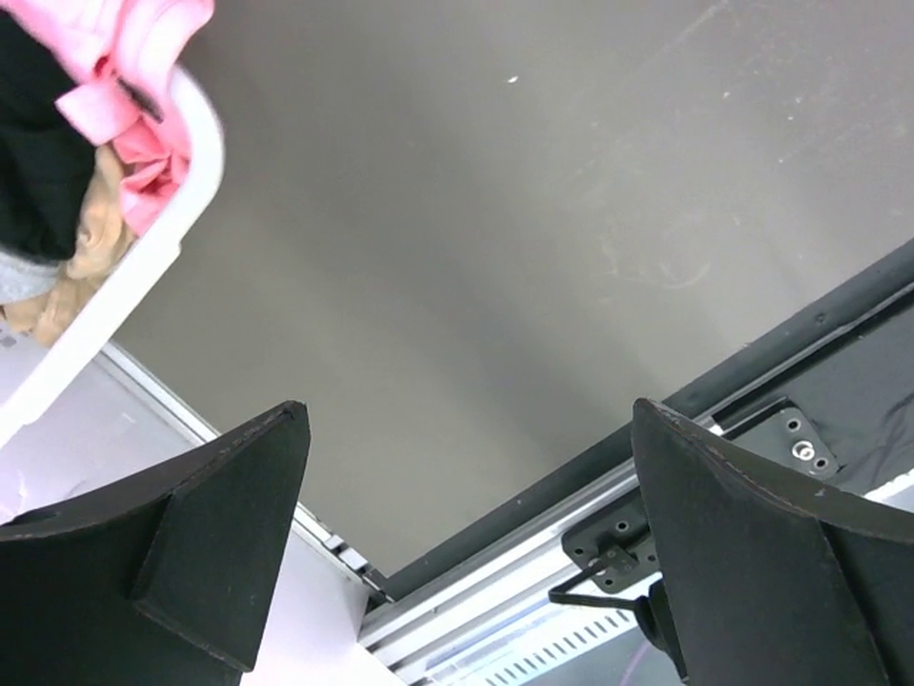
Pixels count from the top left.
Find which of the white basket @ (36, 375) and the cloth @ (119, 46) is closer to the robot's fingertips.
The cloth.
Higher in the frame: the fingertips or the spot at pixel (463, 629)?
The fingertips.
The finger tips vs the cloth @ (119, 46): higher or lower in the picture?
Lower.
